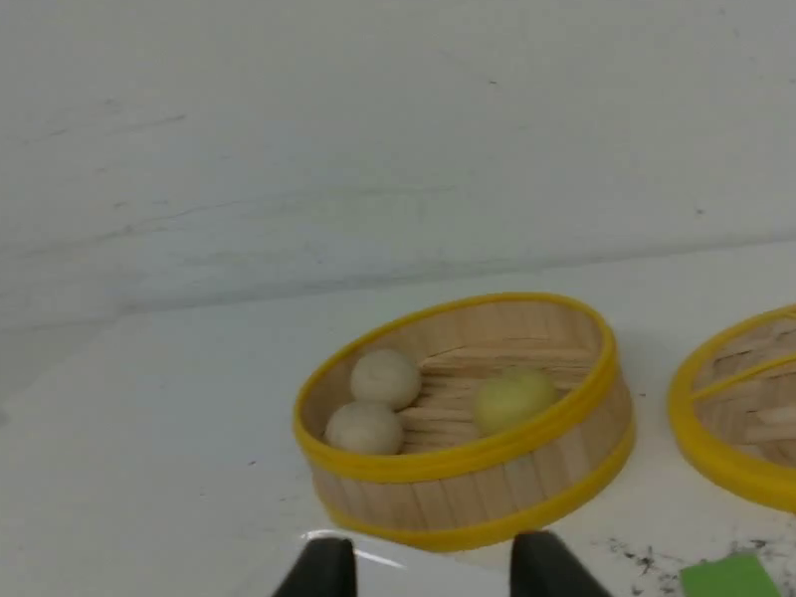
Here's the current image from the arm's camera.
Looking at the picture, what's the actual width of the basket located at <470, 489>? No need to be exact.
8 inches.
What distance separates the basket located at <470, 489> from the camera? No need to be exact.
20 inches.
